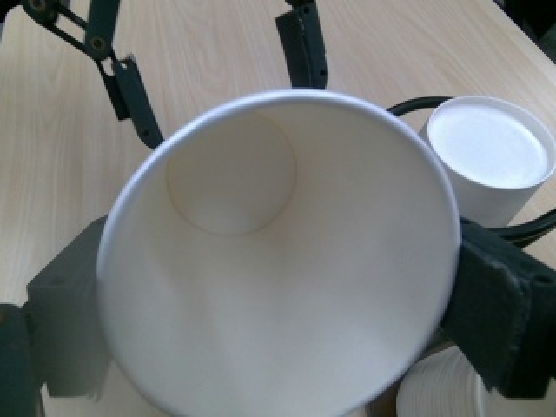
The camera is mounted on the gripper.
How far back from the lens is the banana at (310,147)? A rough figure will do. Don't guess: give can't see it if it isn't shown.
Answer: can't see it
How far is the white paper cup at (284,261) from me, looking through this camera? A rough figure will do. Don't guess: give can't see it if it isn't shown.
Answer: Somewhere near 13 cm.
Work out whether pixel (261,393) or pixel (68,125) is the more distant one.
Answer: I think pixel (68,125).
